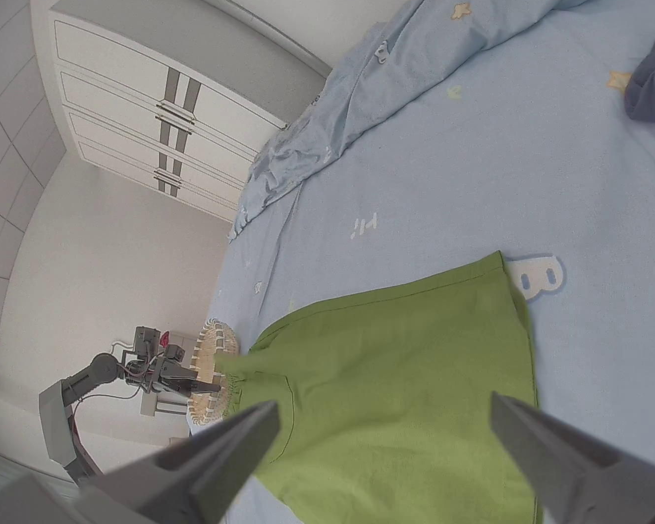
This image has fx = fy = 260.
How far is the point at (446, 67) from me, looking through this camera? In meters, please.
Approximately 0.309 m
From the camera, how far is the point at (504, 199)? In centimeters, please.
Approximately 18.5 cm
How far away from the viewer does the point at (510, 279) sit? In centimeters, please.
Approximately 15.8 cm
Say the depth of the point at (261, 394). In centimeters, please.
Approximately 37.9 cm
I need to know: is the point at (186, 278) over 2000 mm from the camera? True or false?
True
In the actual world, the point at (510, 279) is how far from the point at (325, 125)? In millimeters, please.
Approximately 519 mm
